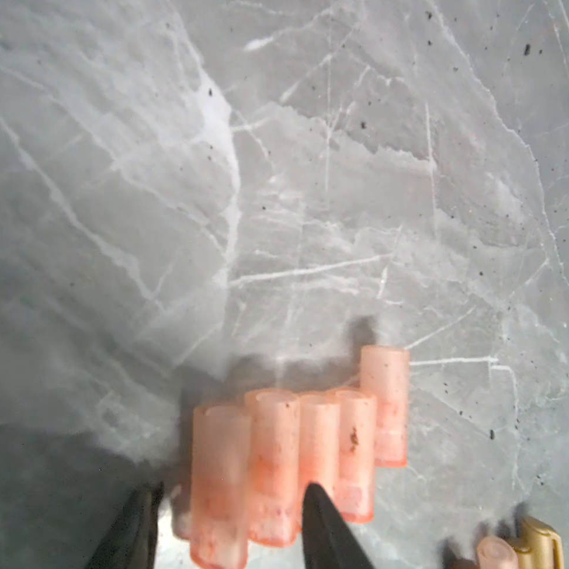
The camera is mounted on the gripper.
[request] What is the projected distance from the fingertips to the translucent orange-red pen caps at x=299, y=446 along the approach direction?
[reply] 1.6 cm ahead.
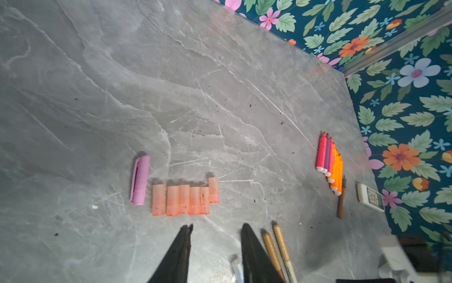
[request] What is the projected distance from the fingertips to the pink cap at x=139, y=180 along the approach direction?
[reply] 9.4 cm ahead.
